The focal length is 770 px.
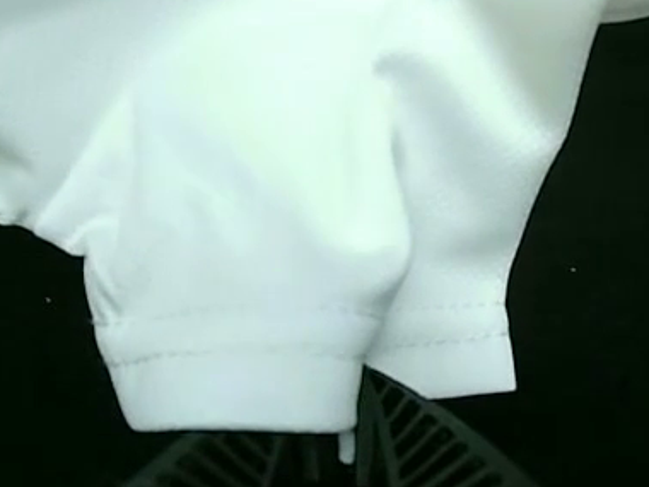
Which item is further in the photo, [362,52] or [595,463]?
[595,463]

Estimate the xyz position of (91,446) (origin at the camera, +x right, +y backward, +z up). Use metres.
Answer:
(-0.055, -0.187, -0.048)

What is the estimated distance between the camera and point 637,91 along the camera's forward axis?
6.14 inches

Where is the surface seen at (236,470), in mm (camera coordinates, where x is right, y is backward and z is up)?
(-12, -105, -31)

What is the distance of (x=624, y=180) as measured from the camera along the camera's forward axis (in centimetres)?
16.2

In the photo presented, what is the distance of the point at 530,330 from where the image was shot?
0.569ft

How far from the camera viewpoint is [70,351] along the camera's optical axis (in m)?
0.18

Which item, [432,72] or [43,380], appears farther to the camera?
[43,380]

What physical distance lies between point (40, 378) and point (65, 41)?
8.0 centimetres

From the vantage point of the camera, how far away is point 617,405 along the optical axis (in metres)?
0.18

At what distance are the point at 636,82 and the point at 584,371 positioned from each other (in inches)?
2.57

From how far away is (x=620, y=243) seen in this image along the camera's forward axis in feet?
0.54

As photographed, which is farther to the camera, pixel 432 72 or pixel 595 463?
pixel 595 463

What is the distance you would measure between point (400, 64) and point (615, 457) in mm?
111

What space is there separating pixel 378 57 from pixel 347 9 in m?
0.01

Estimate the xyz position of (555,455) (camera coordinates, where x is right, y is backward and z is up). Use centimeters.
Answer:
(5.5, -18.3, -5.1)

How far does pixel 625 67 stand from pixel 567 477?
97mm

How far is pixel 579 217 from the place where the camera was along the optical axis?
165mm

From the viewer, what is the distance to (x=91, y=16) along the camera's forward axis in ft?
0.46

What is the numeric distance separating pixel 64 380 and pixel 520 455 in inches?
4.26

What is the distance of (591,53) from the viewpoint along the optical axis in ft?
0.51
